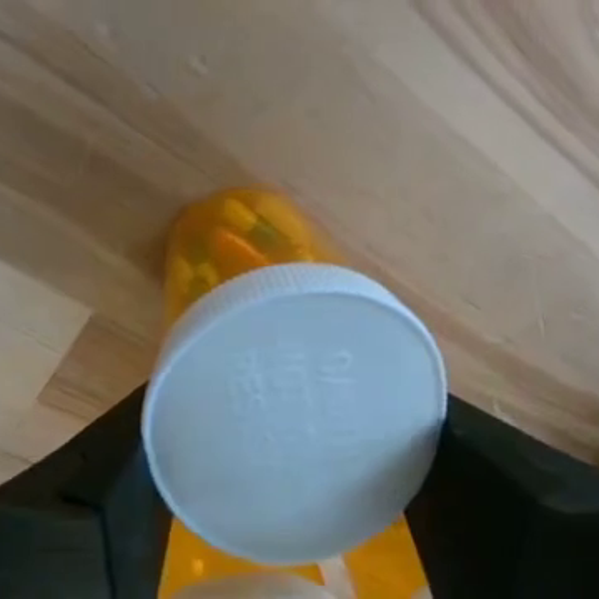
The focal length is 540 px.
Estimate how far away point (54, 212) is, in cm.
12.7
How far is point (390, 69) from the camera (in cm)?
12.4
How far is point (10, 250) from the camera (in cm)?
12.9
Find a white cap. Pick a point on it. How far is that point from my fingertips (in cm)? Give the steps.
Where the fingertips would meet: pixel (289, 392), depth ~ 10.9 cm
White cap: pixel (297, 400), depth ~ 7.7 cm
Forward = object depth - fingertip depth = 7.7 - 10.9 = -3.2 cm
Right of the fingertips ~ -0.2 cm
Down from the fingertips ~ -0.4 cm
Total distance = sqrt(forward**2 + right**2 + down**2) = sqrt((-3.2)**2 + (-0.2)**2 + (-0.4)**2) = 3.2 cm
